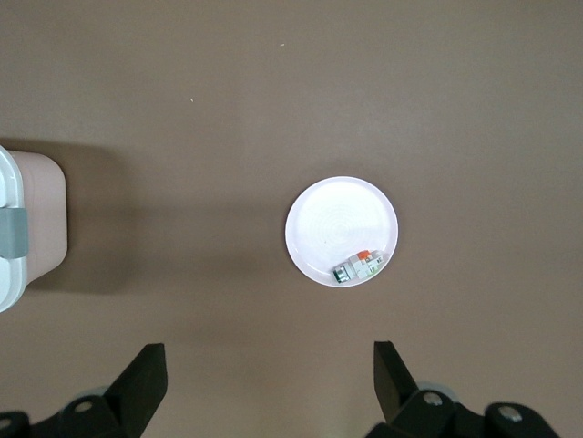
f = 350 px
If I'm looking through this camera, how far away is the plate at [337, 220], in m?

0.588

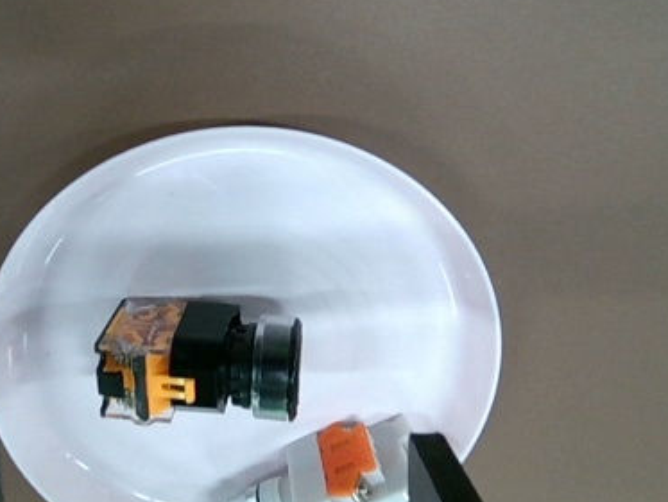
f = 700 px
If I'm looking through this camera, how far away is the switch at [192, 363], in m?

0.221

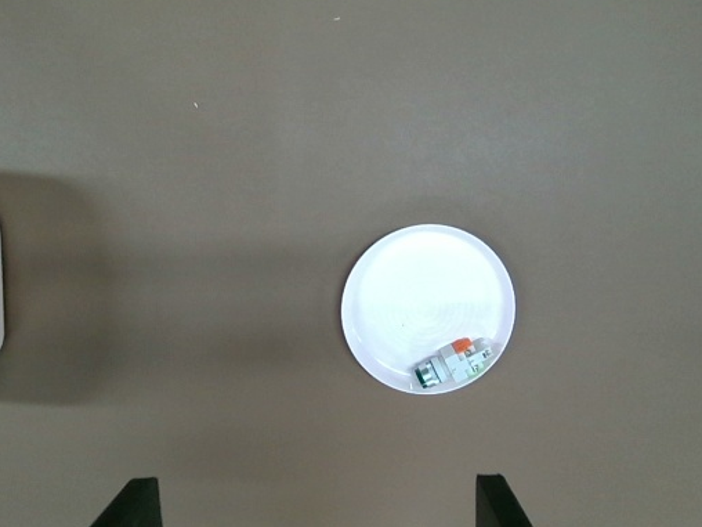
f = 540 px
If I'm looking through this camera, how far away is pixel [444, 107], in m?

0.553

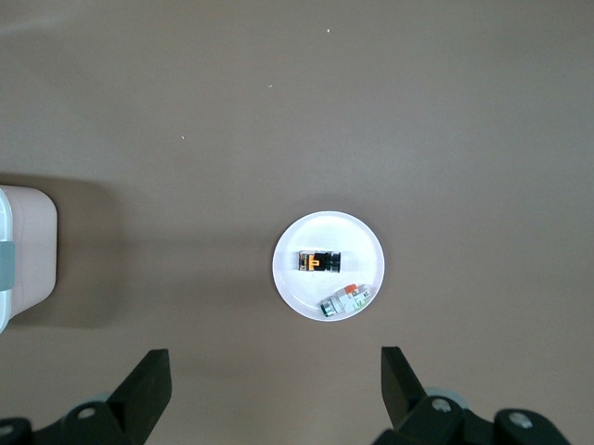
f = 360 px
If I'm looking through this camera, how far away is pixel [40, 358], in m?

0.630

